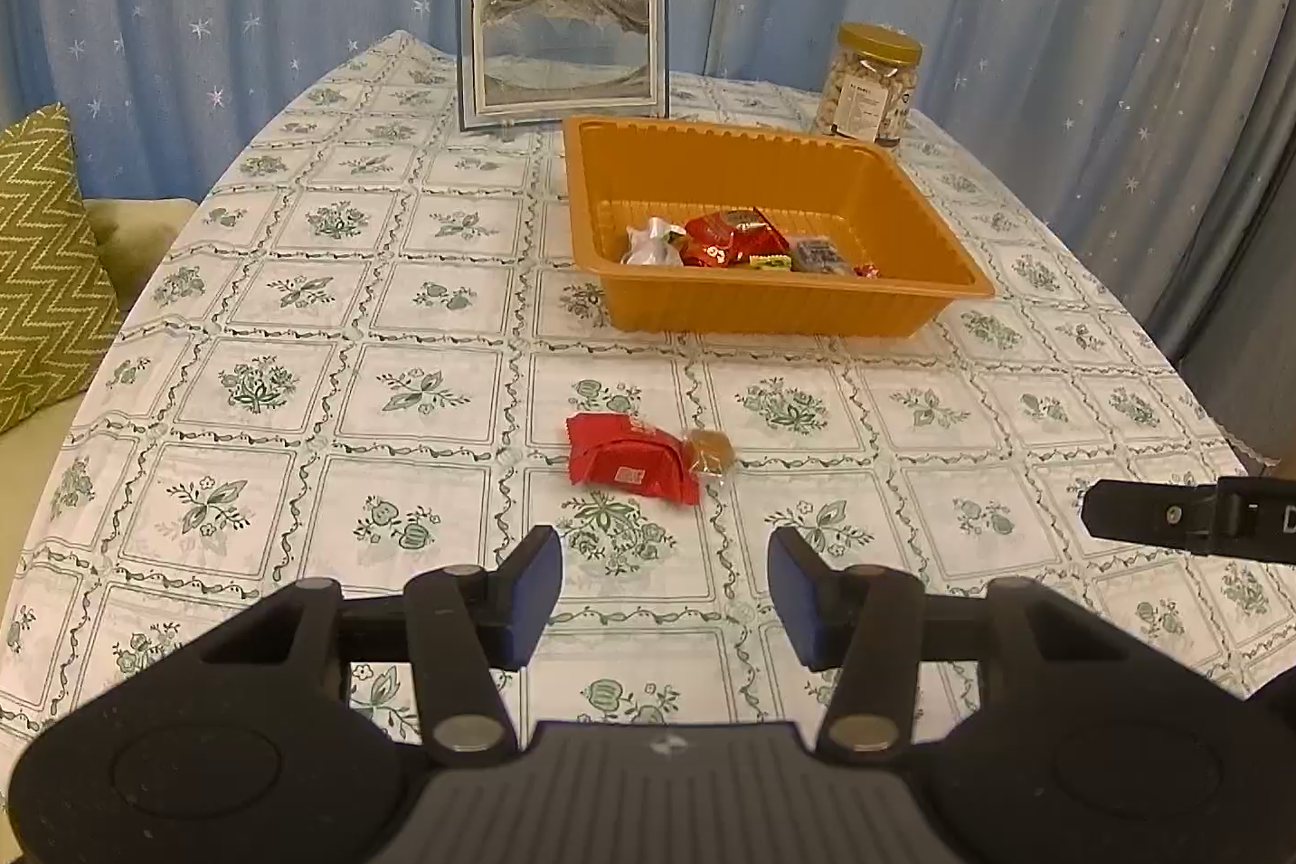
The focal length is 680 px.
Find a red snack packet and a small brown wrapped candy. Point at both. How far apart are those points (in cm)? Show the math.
Red snack packet: at (631, 460), depth ~ 30.9 cm
Small brown wrapped candy: at (710, 451), depth ~ 32.8 cm
Difference in the image plane ~ 3.7 cm
Depth difference = 32.8 - 30.9 = 1.9 cm
Straight-line distance = sqrt(difference in the image plane**2 + depth difference**2) = sqrt(3.7**2 + 1.9**2) = 4.2 cm
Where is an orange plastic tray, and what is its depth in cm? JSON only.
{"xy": [903, 194], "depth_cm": 49.0}
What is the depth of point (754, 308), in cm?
40.0
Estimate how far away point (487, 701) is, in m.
0.066
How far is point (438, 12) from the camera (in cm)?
75.6
